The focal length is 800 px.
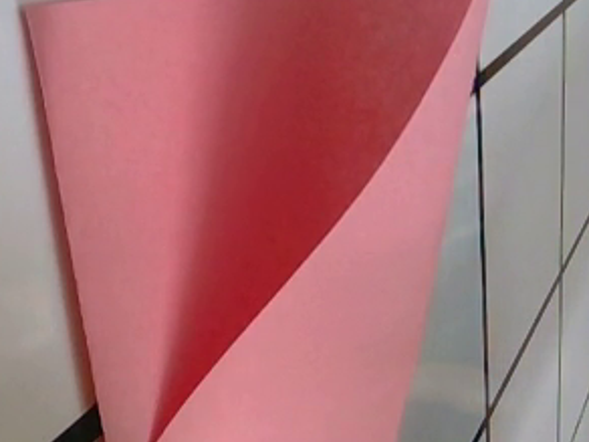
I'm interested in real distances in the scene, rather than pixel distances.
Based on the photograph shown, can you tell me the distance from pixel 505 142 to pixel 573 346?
0.540 feet

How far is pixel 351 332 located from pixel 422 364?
71 mm

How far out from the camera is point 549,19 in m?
0.273

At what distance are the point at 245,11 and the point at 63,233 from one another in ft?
0.122

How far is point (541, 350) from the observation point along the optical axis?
309 millimetres

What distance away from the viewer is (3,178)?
75 mm

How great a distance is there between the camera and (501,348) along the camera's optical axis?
254 mm

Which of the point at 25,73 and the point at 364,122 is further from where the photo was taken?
the point at 364,122

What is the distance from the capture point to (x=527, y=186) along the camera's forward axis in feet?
0.868

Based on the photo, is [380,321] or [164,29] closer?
[164,29]

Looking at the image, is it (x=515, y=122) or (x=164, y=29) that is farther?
(x=515, y=122)

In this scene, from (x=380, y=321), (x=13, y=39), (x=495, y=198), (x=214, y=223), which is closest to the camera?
(x=13, y=39)

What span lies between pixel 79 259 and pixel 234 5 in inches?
1.49

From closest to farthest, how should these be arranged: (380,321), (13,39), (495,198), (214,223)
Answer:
(13,39) → (214,223) → (380,321) → (495,198)

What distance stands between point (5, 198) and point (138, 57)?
0.024 meters

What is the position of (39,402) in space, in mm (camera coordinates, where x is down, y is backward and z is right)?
(19, -80, -27)

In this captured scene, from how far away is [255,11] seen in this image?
10.1 cm

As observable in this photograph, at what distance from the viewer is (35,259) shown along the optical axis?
0.079 meters

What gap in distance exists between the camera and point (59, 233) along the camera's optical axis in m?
0.082

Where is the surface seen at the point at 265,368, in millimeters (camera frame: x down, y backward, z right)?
(20, -108, -4)

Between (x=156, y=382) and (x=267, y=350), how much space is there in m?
0.019

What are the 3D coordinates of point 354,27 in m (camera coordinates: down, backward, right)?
(-0.026, -0.112, 0.008)

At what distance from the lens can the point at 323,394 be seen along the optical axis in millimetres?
122
